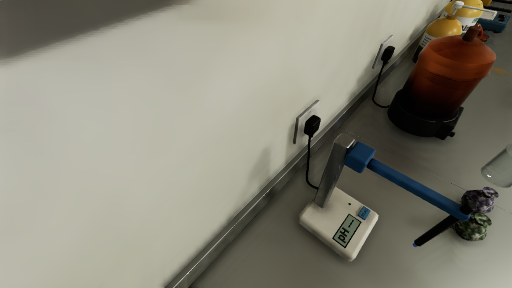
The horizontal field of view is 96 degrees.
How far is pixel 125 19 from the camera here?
6.62 inches

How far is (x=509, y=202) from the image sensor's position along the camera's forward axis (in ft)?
1.894

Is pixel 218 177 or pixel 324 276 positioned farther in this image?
pixel 324 276

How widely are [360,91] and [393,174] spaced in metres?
0.523

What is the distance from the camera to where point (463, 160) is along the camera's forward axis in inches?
26.22

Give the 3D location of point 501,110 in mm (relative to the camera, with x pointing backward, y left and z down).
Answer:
(-802, -854, -117)

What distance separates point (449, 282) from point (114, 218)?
621mm

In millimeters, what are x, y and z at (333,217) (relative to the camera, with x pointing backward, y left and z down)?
(-523, -176, 167)

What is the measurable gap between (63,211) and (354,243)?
0.493 m

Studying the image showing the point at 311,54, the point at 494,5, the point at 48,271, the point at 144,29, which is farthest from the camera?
the point at 494,5

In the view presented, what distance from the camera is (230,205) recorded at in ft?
1.533

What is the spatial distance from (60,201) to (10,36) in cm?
13.4

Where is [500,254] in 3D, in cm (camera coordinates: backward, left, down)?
(-49.9, -52.9, 23.9)

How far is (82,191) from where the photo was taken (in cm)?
21.0

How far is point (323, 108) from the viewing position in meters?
0.602

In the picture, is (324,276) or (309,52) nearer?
(309,52)

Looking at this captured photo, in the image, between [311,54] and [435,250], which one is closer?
[311,54]

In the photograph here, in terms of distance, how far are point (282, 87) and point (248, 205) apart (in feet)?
0.919

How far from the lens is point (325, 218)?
52.2 cm

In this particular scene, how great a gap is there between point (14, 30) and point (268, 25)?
0.233m

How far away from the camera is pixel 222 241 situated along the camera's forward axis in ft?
1.604

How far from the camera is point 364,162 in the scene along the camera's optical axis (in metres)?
0.360

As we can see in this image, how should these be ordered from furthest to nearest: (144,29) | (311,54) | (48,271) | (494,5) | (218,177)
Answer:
(494,5)
(311,54)
(218,177)
(48,271)
(144,29)
